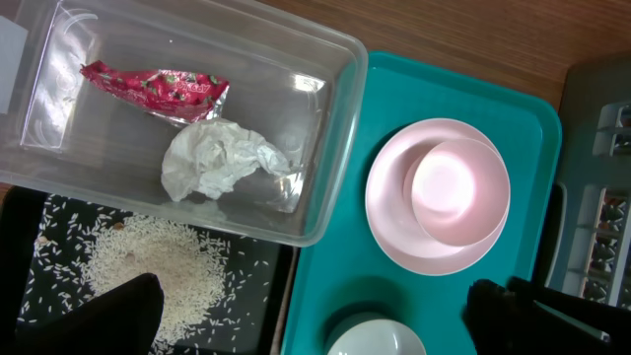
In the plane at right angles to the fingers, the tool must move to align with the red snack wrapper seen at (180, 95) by 139 mm to the left and 5 mm up.
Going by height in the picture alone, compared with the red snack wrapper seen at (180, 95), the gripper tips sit lower.
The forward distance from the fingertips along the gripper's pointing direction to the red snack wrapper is 259 mm.
